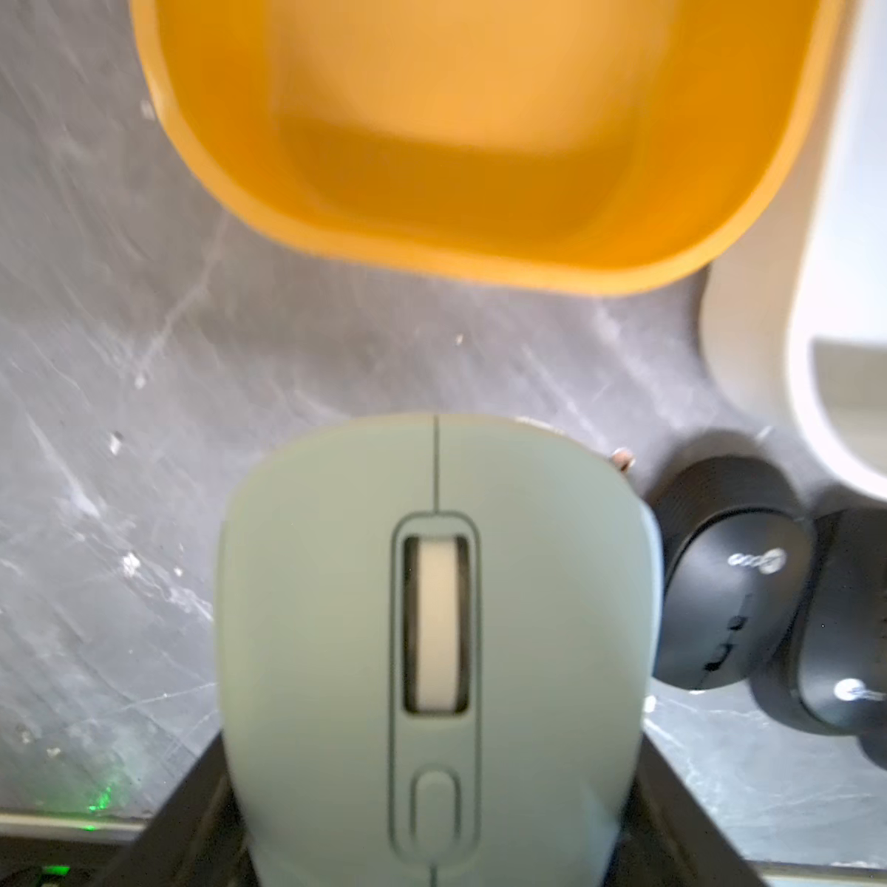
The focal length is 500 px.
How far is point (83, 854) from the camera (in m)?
0.23
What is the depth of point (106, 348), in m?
0.19
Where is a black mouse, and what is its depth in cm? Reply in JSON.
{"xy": [736, 531], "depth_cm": 18.3}
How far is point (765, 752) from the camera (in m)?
0.24
